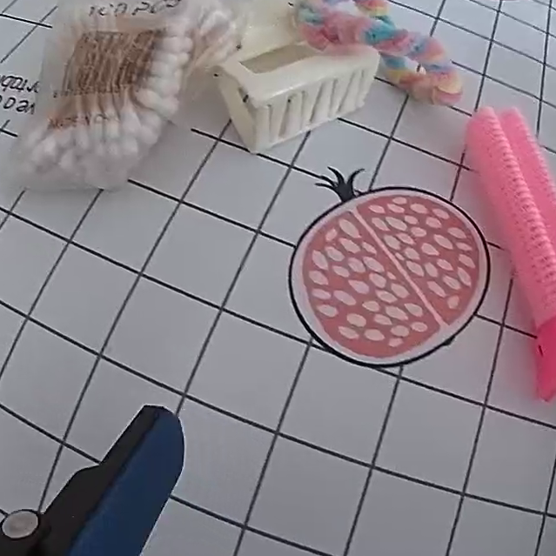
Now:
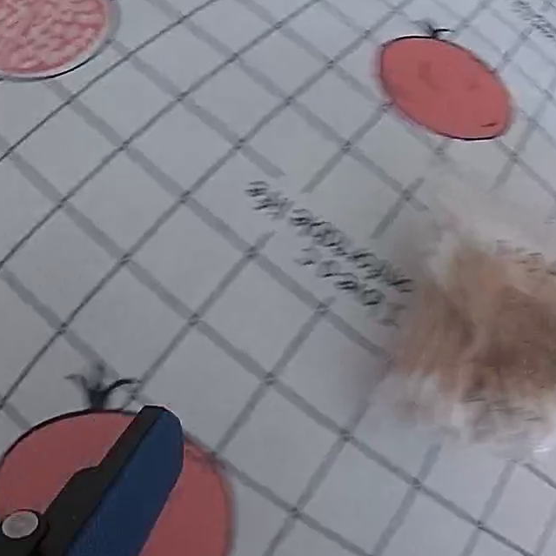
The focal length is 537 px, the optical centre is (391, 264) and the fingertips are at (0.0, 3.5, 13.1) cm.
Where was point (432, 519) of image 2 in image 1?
[87, 271]
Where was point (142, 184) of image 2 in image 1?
out of view
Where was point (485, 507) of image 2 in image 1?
[147, 256]
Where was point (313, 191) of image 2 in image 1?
[7, 60]
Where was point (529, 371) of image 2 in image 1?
[108, 86]
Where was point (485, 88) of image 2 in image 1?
out of view
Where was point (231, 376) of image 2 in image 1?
out of view
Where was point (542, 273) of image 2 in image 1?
[127, 14]
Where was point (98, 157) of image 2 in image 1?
out of view
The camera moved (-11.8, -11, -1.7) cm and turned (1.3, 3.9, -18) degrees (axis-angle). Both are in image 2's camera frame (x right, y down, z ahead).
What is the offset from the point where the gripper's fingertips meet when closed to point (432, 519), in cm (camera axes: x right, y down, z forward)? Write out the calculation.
Match in image 1: (87, 271)
Lens distortion: too large to triangulate
Depth ≈ 16.3 cm
Right of the camera ≈ 1.4 cm
Down from the camera ≈ 8.5 cm
From the fingertips = (right, down, depth) − fingertips = (1.4, 8.5, 16.3) − (0.0, 3.5, 13.1) = (1.4, 5.0, 3.2) cm
Between the fingers? no
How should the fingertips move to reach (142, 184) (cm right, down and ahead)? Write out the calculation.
Match in image 1: out of view, so can't triangulate
Depth ≈ 16.1 cm
Right of the camera ≈ -8.2 cm
Down from the camera ≈ -2.6 cm
From the fingertips = (right, down, depth) − fingertips = (-8.2, -2.6, 16.1) − (0.0, 3.5, 13.1) = (-8.2, -6.1, 3.0) cm
Between the fingers? no
